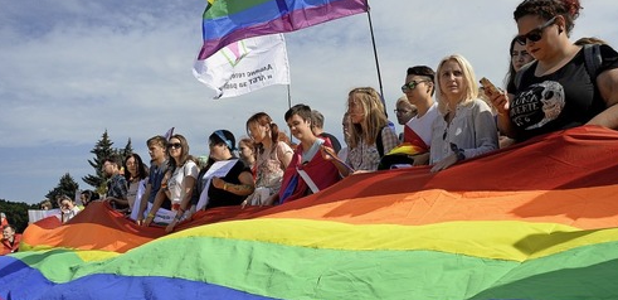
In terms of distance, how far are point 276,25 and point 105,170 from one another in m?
4.14

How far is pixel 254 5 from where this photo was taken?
23.6 ft

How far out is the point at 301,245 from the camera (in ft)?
10.4

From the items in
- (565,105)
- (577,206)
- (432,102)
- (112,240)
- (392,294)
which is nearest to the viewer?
(392,294)

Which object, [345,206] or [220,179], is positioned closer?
[345,206]

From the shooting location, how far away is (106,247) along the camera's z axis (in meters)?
5.31

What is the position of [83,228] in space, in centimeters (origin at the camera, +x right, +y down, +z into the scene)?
(-218, 76, 595)

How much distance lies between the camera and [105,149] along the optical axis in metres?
65.4

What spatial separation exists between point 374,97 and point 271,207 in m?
1.22

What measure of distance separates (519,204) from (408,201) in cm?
70

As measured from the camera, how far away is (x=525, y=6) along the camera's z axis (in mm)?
3457

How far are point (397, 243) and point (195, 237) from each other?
1334 mm

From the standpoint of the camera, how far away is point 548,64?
11.2ft

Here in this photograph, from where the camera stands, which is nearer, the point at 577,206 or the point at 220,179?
the point at 577,206

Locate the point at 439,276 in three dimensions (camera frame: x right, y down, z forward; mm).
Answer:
(480, 464, 2190)

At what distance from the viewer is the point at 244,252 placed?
3121 millimetres

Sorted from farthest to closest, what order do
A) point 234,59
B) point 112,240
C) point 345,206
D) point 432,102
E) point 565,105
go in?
point 234,59 → point 112,240 → point 432,102 → point 345,206 → point 565,105

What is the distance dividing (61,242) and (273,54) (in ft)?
12.3

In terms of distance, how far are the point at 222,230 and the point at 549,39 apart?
2189 mm

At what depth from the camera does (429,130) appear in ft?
14.7

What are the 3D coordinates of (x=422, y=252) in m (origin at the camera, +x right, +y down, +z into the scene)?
(0.48, 0.43, 2.54)

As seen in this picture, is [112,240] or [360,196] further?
[112,240]

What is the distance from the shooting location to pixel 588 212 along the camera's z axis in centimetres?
266
